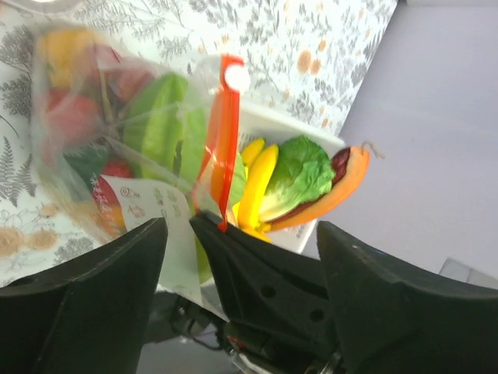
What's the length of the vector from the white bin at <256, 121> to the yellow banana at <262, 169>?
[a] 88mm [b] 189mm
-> [a] 88mm
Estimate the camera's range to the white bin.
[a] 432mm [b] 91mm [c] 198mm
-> [a] 432mm
